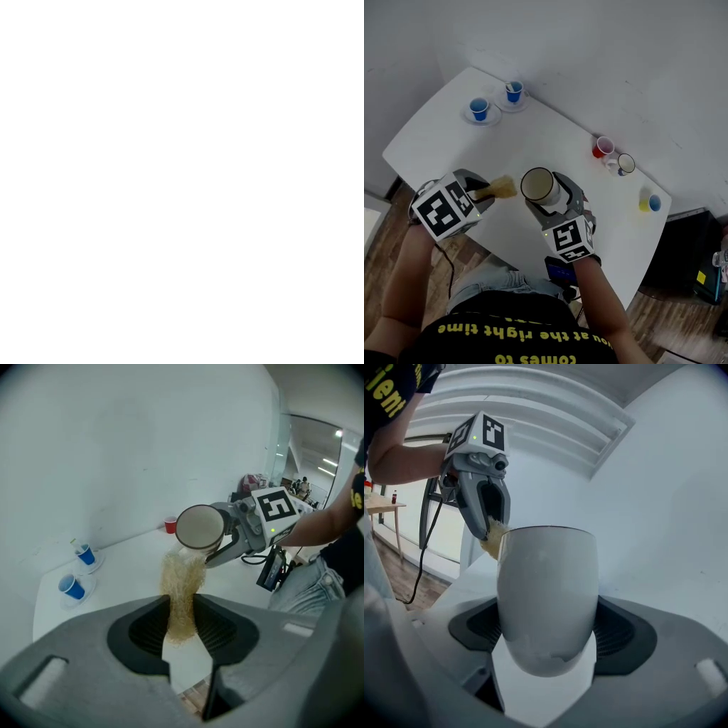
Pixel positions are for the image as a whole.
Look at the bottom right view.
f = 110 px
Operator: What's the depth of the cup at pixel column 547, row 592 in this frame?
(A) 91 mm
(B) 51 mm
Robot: B
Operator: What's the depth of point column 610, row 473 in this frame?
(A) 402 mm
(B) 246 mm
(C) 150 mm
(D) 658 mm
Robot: D
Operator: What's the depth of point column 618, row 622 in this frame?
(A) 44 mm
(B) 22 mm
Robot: A
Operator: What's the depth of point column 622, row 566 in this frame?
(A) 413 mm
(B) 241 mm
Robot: A
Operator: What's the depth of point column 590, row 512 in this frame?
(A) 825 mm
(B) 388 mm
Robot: A
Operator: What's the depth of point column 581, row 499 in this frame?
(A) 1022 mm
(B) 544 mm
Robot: A
